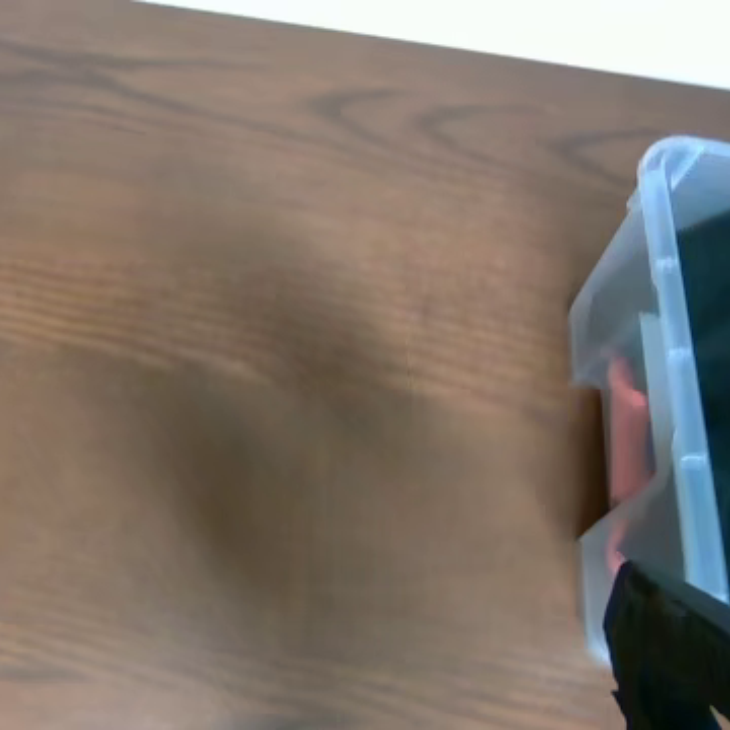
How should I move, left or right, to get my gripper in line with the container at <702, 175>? Right
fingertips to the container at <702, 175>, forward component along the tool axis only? About 29.1cm
